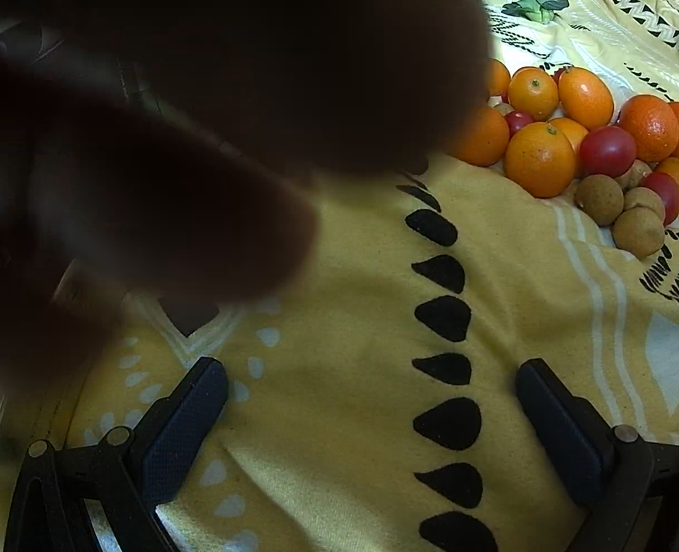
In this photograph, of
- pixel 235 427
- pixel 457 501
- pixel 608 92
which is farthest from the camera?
pixel 608 92

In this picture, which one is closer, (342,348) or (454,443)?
(454,443)

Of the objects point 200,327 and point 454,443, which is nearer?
point 454,443

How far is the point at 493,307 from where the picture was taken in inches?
4.07

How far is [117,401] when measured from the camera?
90 mm

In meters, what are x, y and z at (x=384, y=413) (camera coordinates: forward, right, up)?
(0.085, 0.011, -0.036)

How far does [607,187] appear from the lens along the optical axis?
0.121m

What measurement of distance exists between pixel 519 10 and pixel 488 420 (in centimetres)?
66.7

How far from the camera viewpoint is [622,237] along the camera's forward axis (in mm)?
115

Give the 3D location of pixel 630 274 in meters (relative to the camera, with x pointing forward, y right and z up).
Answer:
(0.092, 0.105, 0.000)

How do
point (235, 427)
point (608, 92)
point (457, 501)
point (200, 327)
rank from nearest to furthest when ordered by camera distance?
point (457, 501), point (235, 427), point (200, 327), point (608, 92)

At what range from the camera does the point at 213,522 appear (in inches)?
2.65

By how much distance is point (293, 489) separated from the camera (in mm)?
73

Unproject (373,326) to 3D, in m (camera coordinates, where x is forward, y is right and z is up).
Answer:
(0.101, 0.010, -0.015)

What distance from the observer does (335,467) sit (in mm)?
76

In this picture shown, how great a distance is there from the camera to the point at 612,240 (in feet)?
0.395

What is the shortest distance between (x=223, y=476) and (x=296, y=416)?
2.7 cm

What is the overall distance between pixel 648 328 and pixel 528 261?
5.5 cm

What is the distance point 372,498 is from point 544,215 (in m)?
0.126

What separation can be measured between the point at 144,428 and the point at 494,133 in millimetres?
181

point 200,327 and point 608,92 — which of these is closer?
point 200,327

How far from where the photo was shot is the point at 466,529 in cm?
6.1

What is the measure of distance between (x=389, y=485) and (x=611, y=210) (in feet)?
0.480
